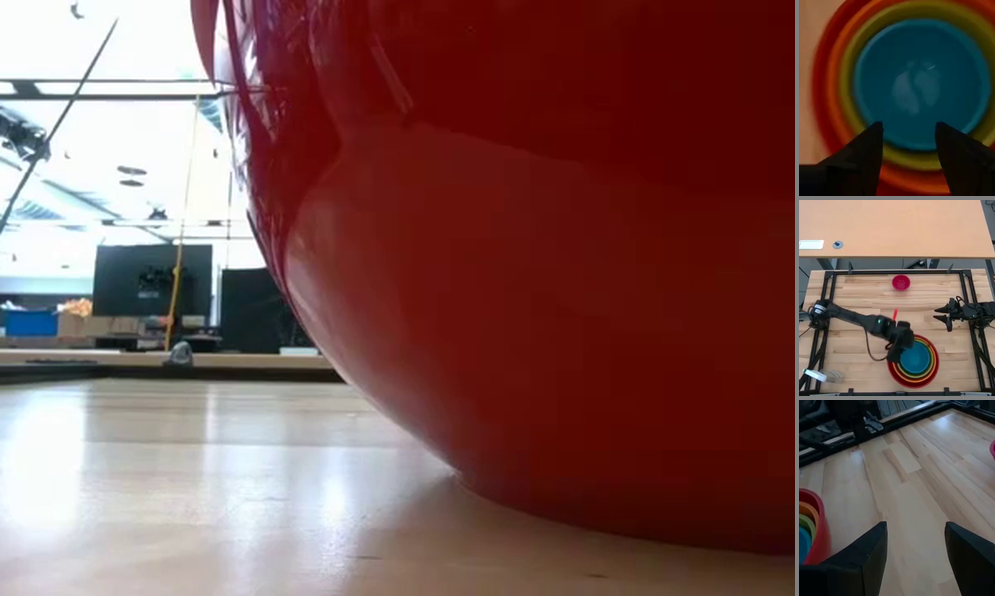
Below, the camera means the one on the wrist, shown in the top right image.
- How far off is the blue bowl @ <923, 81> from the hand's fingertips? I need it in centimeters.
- 11 cm.
